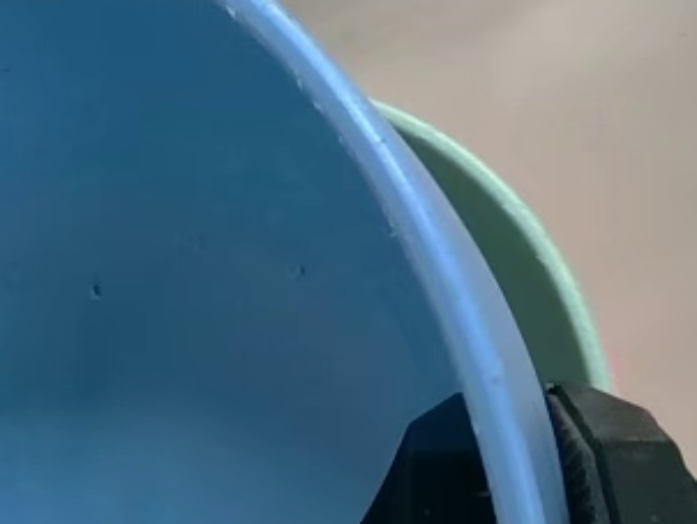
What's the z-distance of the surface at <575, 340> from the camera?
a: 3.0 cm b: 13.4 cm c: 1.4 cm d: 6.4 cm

b

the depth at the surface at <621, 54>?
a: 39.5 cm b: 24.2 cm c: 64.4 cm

b

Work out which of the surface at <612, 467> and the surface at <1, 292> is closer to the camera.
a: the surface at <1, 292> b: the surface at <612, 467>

b

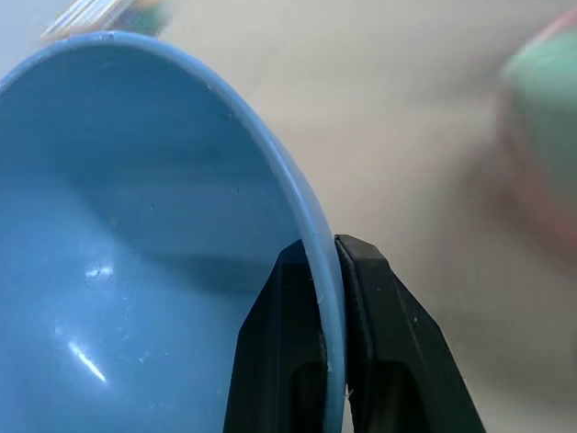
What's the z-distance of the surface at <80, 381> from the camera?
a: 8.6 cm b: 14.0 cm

b

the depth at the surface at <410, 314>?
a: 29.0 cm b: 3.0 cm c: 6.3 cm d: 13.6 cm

c

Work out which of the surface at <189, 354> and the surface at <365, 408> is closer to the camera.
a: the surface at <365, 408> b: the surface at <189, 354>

a

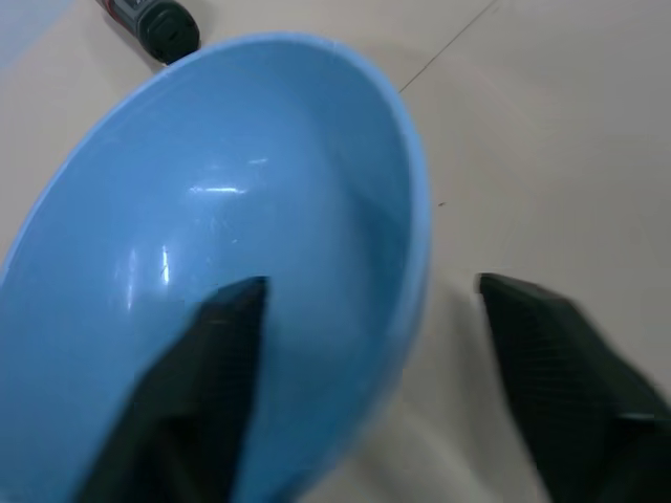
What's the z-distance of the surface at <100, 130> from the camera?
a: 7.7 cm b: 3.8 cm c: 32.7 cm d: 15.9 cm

d

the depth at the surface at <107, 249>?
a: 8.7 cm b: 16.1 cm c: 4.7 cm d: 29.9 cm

b

